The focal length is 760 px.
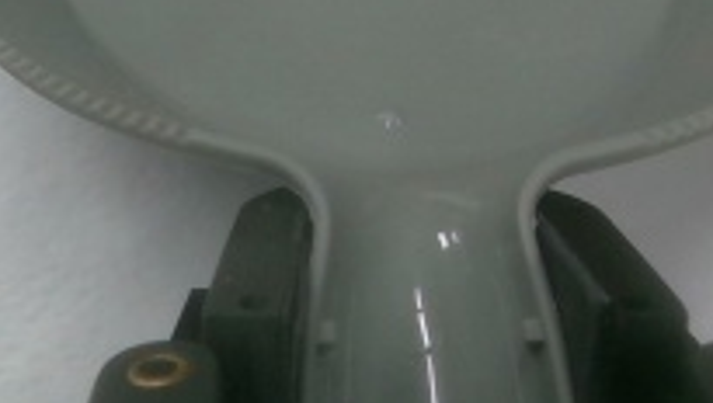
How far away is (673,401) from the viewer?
0.069m

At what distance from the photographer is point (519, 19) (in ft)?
0.481

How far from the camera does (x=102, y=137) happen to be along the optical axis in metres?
0.153

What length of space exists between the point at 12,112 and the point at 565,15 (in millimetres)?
113

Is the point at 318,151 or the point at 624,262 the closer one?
the point at 624,262

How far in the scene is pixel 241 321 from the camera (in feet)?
0.237

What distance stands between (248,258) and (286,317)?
0.011 metres

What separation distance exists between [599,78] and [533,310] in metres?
0.068

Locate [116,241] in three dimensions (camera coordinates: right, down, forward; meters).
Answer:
(-0.046, 0.008, 0.143)

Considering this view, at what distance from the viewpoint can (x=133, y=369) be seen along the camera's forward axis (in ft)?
0.224

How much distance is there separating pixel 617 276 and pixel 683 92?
0.176 feet

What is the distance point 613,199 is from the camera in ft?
0.492

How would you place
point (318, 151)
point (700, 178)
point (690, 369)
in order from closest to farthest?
point (690, 369)
point (318, 151)
point (700, 178)

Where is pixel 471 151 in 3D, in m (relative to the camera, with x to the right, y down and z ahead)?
(0.018, -0.008, 0.123)

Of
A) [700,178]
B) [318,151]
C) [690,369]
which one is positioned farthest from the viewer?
[700,178]

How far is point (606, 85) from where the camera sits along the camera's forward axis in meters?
0.135

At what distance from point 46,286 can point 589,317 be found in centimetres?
10.2

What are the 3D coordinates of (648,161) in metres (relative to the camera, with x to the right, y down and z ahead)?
(0.059, -0.008, 0.155)

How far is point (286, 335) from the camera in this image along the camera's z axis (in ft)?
0.244

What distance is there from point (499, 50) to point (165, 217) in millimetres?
71

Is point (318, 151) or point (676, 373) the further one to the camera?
point (318, 151)

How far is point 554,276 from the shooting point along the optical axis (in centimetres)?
8.5

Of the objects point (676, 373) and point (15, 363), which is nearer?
point (676, 373)
